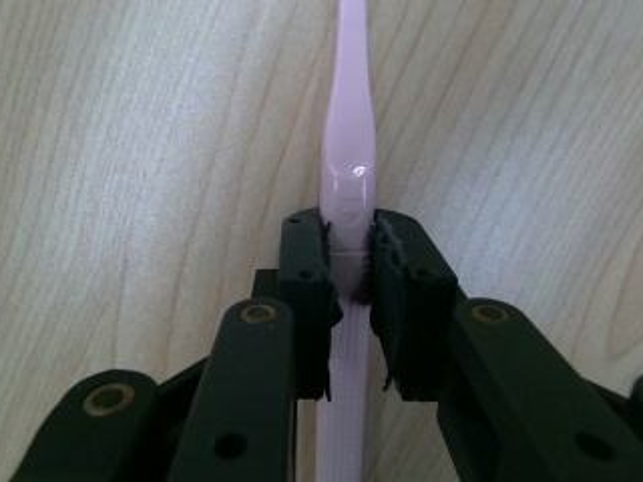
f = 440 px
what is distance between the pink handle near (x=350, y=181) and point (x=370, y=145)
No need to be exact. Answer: distance from the pink handle near (x=350, y=181) to point (x=370, y=145) is roughly 1 cm
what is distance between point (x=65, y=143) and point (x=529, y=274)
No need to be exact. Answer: distance from point (x=65, y=143) to point (x=529, y=274) is roughly 12 cm
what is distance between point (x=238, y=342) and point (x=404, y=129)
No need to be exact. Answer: distance from point (x=238, y=342) to point (x=404, y=129) is roughly 6 cm
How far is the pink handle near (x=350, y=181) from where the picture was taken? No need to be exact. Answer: The depth of the pink handle near (x=350, y=181) is 9 cm.
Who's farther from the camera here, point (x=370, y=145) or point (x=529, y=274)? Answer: Comparing how far point (x=370, y=145) and point (x=529, y=274) are from the camera, the farther is point (x=529, y=274).
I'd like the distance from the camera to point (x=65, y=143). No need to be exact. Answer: The picture puts point (x=65, y=143) at a depth of 10 cm.
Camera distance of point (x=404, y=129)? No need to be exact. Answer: The estimated depth of point (x=404, y=129) from the camera is 10 cm.
